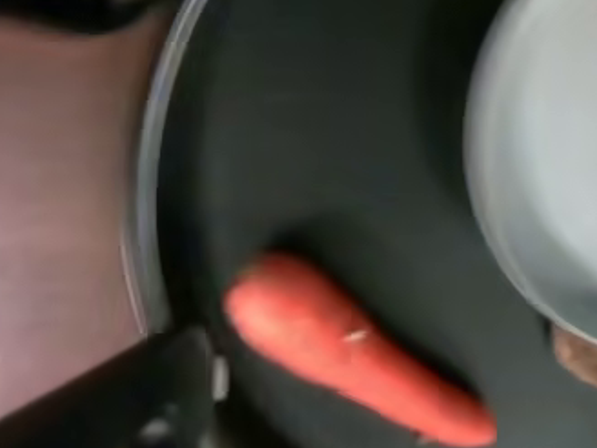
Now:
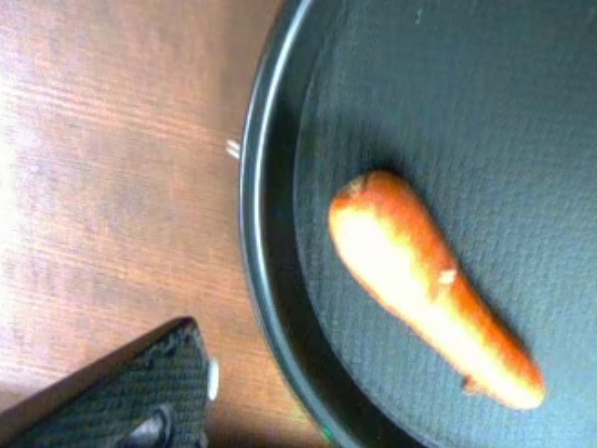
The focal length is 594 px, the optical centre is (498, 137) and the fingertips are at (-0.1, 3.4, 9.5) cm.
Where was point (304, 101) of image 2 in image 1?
[184, 193]
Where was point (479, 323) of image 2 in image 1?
[402, 373]
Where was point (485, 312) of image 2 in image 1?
[410, 362]
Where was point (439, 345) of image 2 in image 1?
[371, 402]
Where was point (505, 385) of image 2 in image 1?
[449, 429]
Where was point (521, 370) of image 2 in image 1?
[462, 411]
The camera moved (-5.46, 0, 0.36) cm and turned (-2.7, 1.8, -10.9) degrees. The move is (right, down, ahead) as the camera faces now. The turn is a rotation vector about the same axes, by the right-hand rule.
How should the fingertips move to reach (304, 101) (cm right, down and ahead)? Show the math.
Same point in image 1: (184, 193)
Lens distortion: small
Corrected for the turn = (184, 193) rotated by (2.7, -1.8, 10.9) degrees = (158, 103)
Parallax in x = 158 - 304 = -146 px
Pixels from centre = 158 - 498 = -340 px
Depth = (focal length * move right - pixels from centre * move ahead) / parallax = (594 * (-5.46) - (-340) * 0.36) / (-146) = (-3243.24 - (-122.4)) / (-146) = -3120.84 / (-146) = 21.4 cm
Right of the camera = (x - centre x) * depth / focal length = (304 - 498) * 21.4 / 594 = -7.0 cm
Down from the camera = (y - centre y) * depth / focal length = (101 - 137) * 21.4 / 594 = -1.3 cm
From the fingertips = (right, down, depth) - fingertips = (-7.0, -1.3, 21.4) - (-0.1, 3.4, 9.5) = (-6.9, -4.7, 11.9) cm
Between the fingers? no
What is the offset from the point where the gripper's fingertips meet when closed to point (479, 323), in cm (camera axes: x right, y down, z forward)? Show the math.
Same point in image 1: (402, 373)
Lens distortion: small
Corrected for the turn = (402, 373) rotated by (2.7, -1.8, 10.9) degrees = (345, 319)
Parallax in x = 345 - 479 = -134 px
Pixels from centre = 345 - 498 = -153 px
Depth = (focal length * move right - pixels from centre * move ahead) / parallax = (594 * (-5.46) - (-153) * 0.36) / (-134) = (-3243.24 - (-55.08)) / (-134) = -3188.16 / (-134) = 23.8 cm
Right of the camera = (x - centre x) * depth / focal length = (479 - 498) * 23.8 / 594 = -0.8 cm
Down from the camera = (y - centre y) * depth / focal length = (323 - 137) * 23.8 / 594 = 7.5 cm
From the fingertips = (right, down, depth) - fingertips = (-0.8, 7.5, 23.8) - (-0.1, 3.4, 9.5) = (-0.7, 4.1, 14.3) cm
Between the fingers? no
